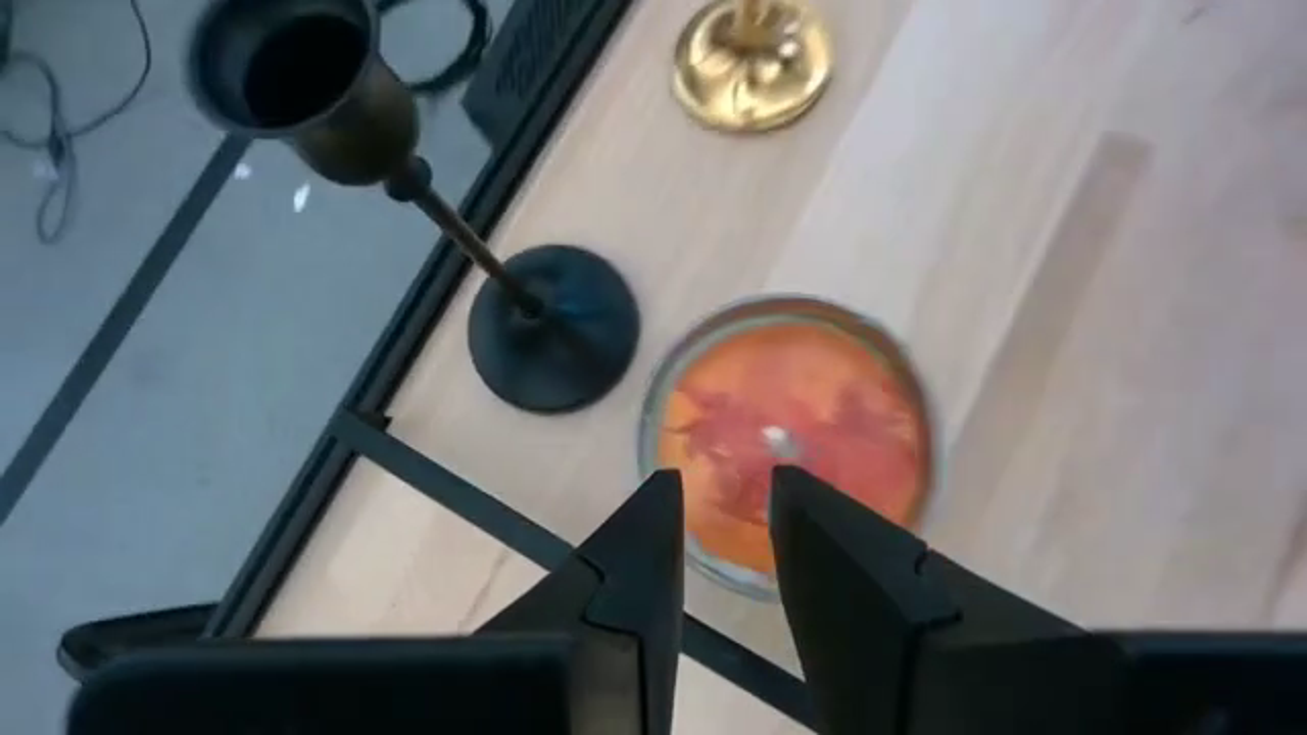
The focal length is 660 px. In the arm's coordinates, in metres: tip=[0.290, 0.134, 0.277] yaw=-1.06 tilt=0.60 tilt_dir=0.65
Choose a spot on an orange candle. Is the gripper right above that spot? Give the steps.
Orange candle: at (787, 433)
Going straight down, the gripper lands at: (723, 508)
Offset right in the picture: about 0.017 m
Offset up in the picture: about 0.019 m
Picture right, in the arm's axes = (cos(yaw), sin(yaw)) = (cos(-1.06), sin(-1.06)) = (0.489, -0.872)
Picture up, in the arm's axes = (-sin(yaw), cos(yaw)) = (0.872, 0.489)
Move = offset right * picture right + offset up * picture up = 0.017 * (0.489, -0.872) + 0.019 * (0.872, 0.489) = (0.025, -0.006) m
Goal = tip + move = (0.290, 0.134) + (0.025, -0.006) = (0.315, 0.128) m
Length of the move = sqrt(0.025^2 + (-0.006)^2) = 0.026 m
Lined up (within 0.02 m)? 0.026 >= 0.02, so no
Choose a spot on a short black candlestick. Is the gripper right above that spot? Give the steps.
Short black candlestick: at (536, 307)
Going straight down, the gripper lands at: (723, 508)
Offset right in the picture: about -0.065 m
Offset up in the picture: about 0.073 m
Picture right, in the arm's axes = (cos(yaw), sin(yaw)) = (cos(-1.06), sin(-1.06)) = (0.489, -0.872)
Picture up, in the arm's axes = (-sin(yaw), cos(yaw)) = (0.872, 0.489)
Move = offset right * picture right + offset up * picture up = -0.065 * (0.489, -0.872) + 0.073 * (0.872, 0.489) = (0.032, 0.092) m
Goal = tip + move = (0.290, 0.134) + (0.032, 0.092) = (0.322, 0.226) m
Length of the move = sqrt(0.032^2 + 0.092^2) = 0.097 m
Lined up (within 0.02 m)? 0.097 >= 0.02, so no
